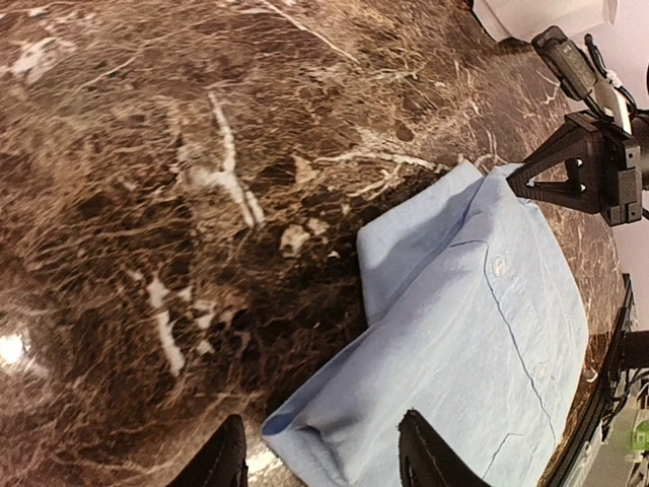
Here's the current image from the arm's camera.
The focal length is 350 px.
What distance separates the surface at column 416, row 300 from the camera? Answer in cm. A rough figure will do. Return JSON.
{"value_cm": 14}

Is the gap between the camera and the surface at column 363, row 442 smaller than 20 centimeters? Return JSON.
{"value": true}

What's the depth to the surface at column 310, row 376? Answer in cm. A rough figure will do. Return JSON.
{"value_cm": 15}

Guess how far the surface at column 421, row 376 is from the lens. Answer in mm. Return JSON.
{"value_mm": 135}

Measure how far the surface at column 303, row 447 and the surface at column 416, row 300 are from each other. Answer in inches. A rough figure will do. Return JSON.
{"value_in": 3}

